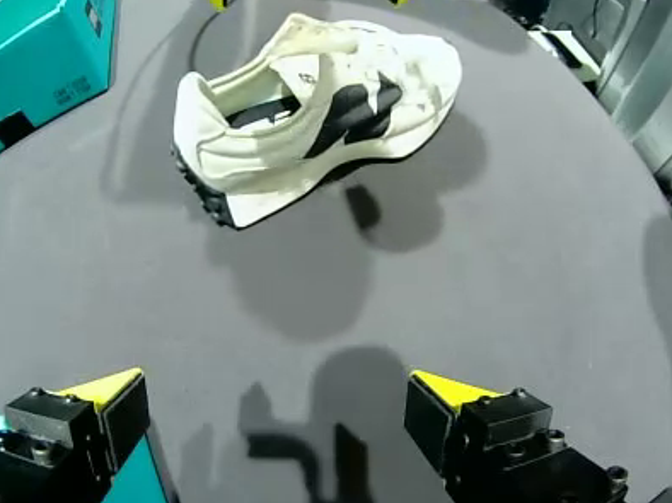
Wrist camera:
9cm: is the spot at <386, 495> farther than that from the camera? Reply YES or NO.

YES.

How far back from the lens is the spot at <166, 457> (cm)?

I'd say 21.1cm.

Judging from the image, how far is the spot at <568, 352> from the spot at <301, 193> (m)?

Roughly 0.266m.

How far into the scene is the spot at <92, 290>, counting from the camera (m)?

About 0.260m.

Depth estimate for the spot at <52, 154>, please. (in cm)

32.4cm, roughly.

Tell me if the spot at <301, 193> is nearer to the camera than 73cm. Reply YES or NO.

YES.

